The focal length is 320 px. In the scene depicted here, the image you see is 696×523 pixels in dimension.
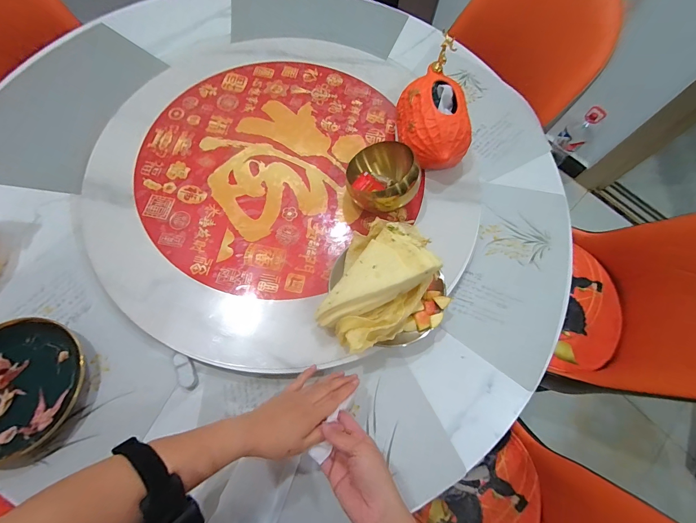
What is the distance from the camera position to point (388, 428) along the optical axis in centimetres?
51.9

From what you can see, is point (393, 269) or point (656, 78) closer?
point (393, 269)

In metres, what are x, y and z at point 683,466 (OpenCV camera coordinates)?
(1.371, 0.837, 1.311)

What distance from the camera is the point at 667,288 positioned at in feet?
2.67

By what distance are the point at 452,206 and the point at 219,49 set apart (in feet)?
2.25

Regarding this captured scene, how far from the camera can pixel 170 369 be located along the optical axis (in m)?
0.52

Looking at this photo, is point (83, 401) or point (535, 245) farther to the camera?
point (535, 245)

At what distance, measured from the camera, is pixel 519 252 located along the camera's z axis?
66.2 centimetres

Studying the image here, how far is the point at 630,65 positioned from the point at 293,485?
1.92m

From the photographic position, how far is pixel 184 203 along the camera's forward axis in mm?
611

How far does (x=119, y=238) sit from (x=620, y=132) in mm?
2025

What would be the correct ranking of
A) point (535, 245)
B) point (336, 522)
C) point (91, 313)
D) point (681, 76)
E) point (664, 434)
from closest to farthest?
point (336, 522) < point (91, 313) < point (535, 245) < point (681, 76) < point (664, 434)

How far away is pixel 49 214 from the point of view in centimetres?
60.7

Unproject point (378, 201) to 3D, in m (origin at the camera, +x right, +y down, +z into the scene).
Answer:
(0.055, -0.106, 0.575)

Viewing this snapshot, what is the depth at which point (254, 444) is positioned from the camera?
0.36 metres

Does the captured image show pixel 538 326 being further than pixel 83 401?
Yes

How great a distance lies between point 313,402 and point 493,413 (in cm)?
32.3

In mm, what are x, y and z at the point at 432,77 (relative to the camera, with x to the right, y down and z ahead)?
(166, -362, 633)

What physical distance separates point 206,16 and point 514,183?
0.89 metres

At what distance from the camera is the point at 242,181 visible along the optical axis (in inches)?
24.95

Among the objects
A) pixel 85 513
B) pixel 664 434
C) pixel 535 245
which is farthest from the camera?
pixel 664 434

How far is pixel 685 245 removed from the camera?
79.1 centimetres

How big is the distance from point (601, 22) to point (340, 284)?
3.001ft
